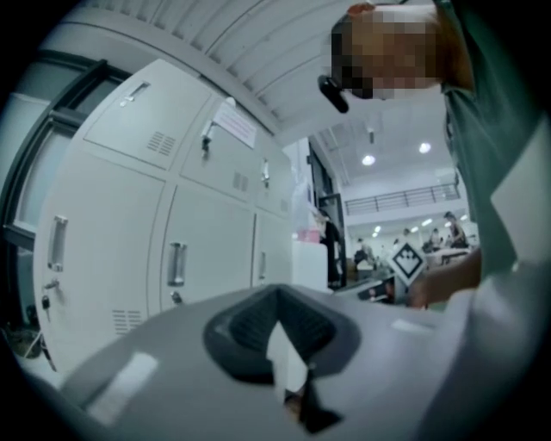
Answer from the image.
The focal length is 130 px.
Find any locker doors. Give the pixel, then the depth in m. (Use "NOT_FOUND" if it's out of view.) (207, 241), 0.337 meters
